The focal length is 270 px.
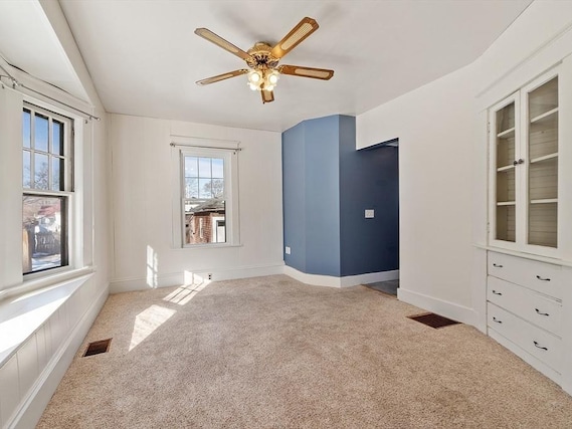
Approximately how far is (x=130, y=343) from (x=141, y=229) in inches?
80.7

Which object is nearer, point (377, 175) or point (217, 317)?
point (217, 317)

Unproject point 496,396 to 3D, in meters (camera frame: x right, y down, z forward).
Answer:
(1.23, 1.07, 1.60)

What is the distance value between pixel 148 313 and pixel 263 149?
3079 mm

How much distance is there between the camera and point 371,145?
3831 mm

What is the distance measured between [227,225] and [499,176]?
361cm

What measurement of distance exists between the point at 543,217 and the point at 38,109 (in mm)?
4091

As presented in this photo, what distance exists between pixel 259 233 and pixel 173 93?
2490 millimetres

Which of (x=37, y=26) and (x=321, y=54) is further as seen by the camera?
(x=321, y=54)

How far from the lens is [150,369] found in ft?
6.15

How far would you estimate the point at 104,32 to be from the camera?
2045 mm

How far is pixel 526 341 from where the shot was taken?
6.45 ft

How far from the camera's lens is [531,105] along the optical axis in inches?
77.9

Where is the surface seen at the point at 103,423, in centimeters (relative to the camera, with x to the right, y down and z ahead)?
(-96, 109, 138)

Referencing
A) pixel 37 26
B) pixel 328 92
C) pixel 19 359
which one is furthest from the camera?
pixel 328 92

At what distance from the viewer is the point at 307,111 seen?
3.82 metres

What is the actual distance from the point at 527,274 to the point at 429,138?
1642 millimetres

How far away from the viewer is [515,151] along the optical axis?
2117 millimetres

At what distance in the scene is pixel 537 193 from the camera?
1.95 metres

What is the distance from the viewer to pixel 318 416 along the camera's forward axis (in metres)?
1.43

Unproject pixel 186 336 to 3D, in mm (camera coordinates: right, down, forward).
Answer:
(-899, 1095, 2394)

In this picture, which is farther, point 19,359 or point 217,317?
point 217,317

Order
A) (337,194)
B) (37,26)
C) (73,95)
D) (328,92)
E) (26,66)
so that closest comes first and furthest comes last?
(37,26)
(26,66)
(73,95)
(328,92)
(337,194)
